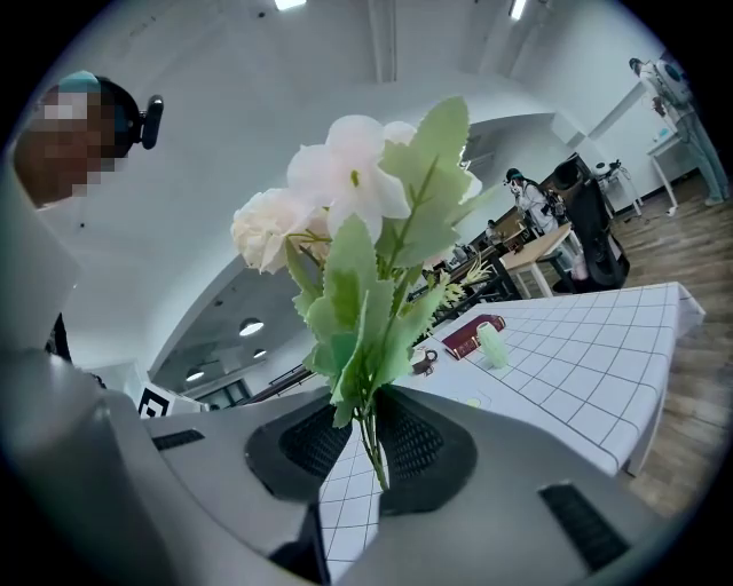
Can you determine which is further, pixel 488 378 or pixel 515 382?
pixel 488 378

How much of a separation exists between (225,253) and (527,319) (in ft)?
6.871

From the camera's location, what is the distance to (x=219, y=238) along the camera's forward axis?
4.290 feet

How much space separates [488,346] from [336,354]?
44.6 cm

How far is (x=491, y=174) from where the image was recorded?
3279 mm

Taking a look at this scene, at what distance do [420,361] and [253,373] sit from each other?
577.8 cm

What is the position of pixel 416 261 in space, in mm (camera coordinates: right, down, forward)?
(26, -17, 88)

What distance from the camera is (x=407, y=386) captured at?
1.998 ft

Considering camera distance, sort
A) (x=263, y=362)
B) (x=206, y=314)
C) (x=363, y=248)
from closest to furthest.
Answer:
(x=363, y=248), (x=206, y=314), (x=263, y=362)

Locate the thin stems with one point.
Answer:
(371,442)

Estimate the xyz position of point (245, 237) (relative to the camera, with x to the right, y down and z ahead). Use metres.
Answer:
(-0.069, -0.033, 0.084)

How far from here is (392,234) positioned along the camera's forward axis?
0.086 meters

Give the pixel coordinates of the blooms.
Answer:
(344, 182)

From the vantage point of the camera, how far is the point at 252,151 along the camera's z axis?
1227 mm

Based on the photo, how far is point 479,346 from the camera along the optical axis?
0.536 meters

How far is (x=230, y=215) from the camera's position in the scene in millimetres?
1303

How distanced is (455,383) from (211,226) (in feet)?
7.236

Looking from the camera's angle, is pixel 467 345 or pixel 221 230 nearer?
pixel 467 345

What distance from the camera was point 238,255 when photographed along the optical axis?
1321mm
